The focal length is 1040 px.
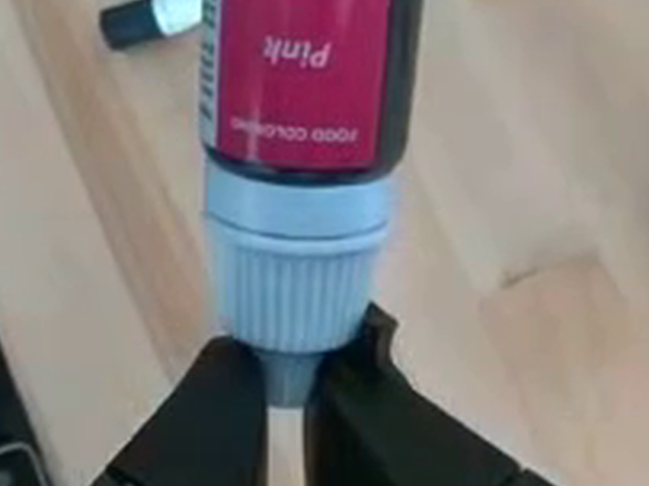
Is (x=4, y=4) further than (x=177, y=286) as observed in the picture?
Yes

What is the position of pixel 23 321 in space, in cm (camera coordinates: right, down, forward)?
(-12.6, 3.3, 42.3)

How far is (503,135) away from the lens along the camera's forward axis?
0.373 meters

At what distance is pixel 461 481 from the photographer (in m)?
0.076

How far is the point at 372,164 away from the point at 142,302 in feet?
1.092

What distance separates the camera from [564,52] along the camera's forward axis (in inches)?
14.51

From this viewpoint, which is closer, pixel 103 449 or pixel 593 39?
pixel 593 39

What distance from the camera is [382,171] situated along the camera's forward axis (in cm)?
8.7

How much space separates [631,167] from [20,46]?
0.814ft

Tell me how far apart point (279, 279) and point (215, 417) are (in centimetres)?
1.3

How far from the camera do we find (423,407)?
9.1cm

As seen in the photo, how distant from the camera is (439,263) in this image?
378mm

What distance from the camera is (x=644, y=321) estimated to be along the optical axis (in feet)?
1.176

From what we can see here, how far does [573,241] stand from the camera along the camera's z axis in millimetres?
365

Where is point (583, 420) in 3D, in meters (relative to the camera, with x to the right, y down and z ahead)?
(0.086, 0.059, 0.363)

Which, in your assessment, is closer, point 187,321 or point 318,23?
point 318,23

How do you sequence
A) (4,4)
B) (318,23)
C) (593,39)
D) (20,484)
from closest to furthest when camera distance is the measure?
1. (318,23)
2. (593,39)
3. (20,484)
4. (4,4)

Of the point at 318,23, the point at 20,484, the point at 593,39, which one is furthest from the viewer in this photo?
the point at 20,484

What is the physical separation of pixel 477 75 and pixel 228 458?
313mm

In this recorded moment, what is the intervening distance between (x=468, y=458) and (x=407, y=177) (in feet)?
1.001

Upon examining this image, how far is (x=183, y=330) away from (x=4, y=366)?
0.085 m

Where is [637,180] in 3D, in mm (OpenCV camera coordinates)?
(103, -21, 361)

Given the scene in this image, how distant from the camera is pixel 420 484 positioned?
7.7 centimetres
